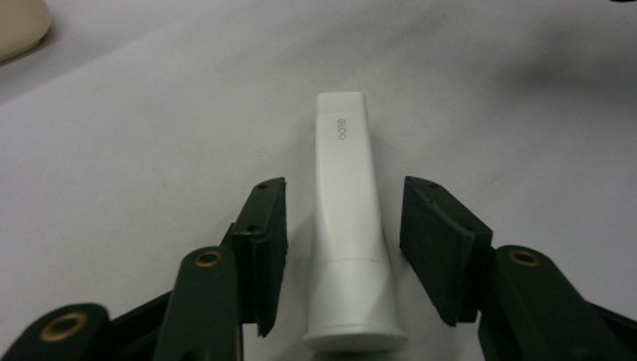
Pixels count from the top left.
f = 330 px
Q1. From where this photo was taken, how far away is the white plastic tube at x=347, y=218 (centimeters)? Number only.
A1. 9.6

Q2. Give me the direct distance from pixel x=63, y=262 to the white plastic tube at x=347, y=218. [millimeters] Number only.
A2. 104

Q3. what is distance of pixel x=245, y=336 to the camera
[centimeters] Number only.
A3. 9.9

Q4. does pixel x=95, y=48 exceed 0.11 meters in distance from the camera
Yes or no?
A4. Yes.

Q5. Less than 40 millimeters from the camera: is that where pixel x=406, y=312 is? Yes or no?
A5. No.

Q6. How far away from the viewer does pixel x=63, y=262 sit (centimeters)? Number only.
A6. 11.6

